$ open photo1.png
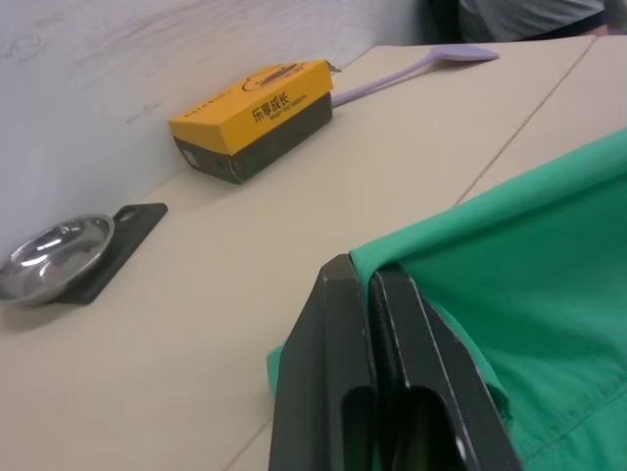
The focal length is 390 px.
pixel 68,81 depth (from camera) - 47 cm
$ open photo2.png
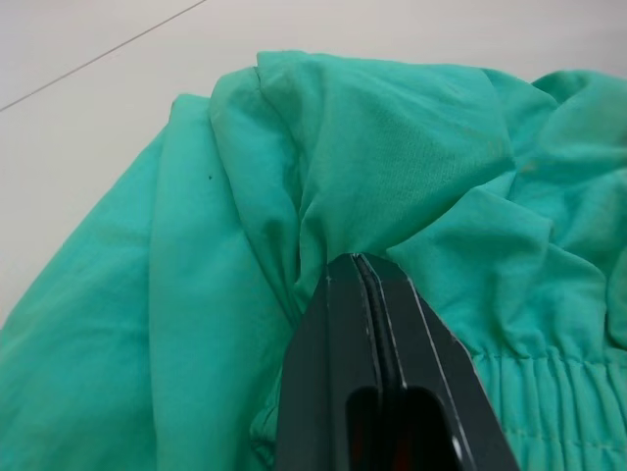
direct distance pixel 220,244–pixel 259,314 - 2 cm
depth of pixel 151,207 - 11 cm
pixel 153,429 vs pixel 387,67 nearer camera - pixel 153,429
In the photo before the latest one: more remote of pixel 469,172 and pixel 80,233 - pixel 80,233
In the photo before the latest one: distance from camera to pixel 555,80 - 50 cm
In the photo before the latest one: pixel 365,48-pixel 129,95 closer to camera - pixel 129,95
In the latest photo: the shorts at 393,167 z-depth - 10 cm
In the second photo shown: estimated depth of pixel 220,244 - 10 cm
